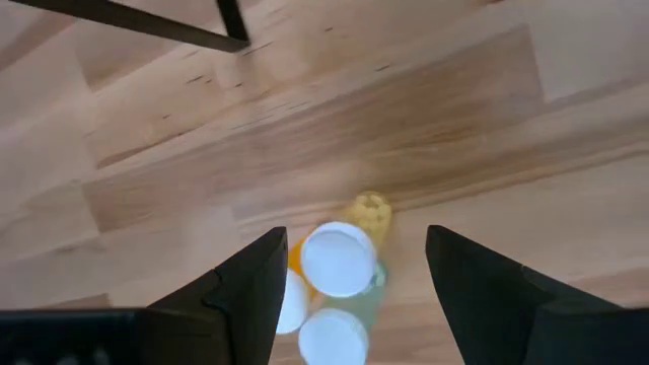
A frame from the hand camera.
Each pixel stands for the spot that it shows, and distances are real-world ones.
Between pixel (489, 148) and pixel (460, 274), the distance is 8.6 cm.
The straight-line distance between pixel (229, 132) and pixel (406, 258) is 11.9 cm.
A string stretched from pixel (189, 285) to pixel (530, 242) would measure 14.9 cm.
Along the camera's viewing axis, pixel (229, 132) is 18.7 cm out.
